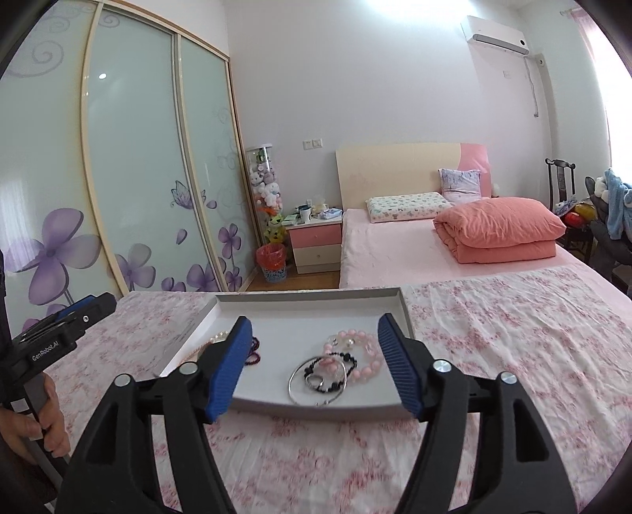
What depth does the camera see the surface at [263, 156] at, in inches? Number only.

77.8

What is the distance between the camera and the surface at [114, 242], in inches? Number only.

32.8

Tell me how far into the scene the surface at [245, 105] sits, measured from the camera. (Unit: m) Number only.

1.969

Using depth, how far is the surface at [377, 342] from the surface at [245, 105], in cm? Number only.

241.7

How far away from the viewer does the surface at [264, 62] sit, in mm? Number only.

1769

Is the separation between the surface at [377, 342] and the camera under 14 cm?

nope

